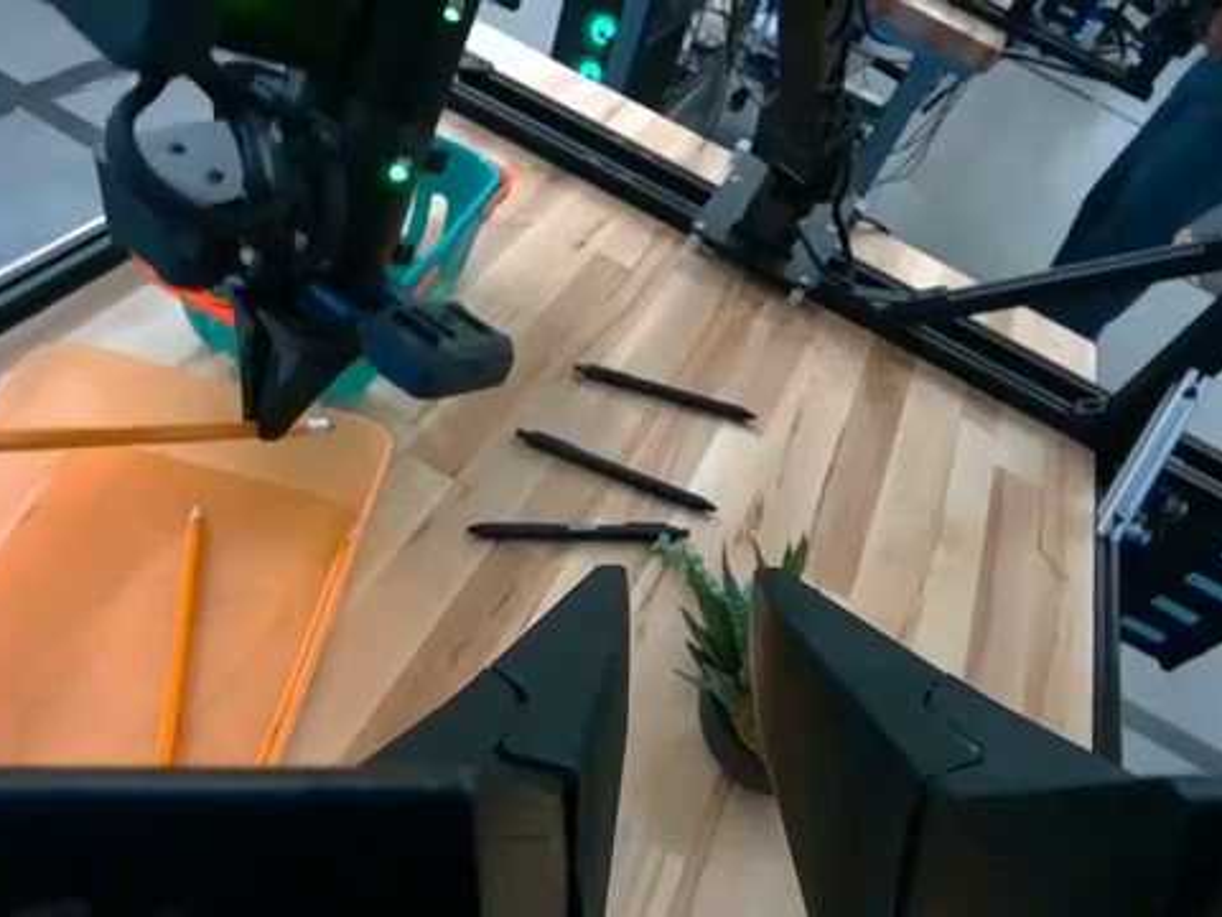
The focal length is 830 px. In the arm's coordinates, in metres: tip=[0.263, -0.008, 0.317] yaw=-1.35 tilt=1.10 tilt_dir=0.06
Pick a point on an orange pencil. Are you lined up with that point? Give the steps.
Orange pencil: at (291, 704)
Where the gripper would land, going straight down: below the image
Error right in the image ≈ -0.087 m
Error up in the image ≈ 0.125 m
Image right, in the arm's axes = (cos(yaw), sin(yaw)) = (cos(-1.35), sin(-1.35)) = (0.219, -0.976)
Image up, in the arm's axes = (-sin(yaw), cos(yaw)) = (0.976, 0.219)
Move = error right × image right + error up × image up = -0.087 × (0.219, -0.976) + 0.125 × (0.976, 0.219) = (0.103, 0.112) m
New position = tip + move = (0.263, -0.008) + (0.103, 0.112) = (0.366, 0.104) m
Length of the move = √(0.103² + 0.112²) = 0.152 m
Lined up (within 0.02 m)? 0.152 ≥ 0.02, so no
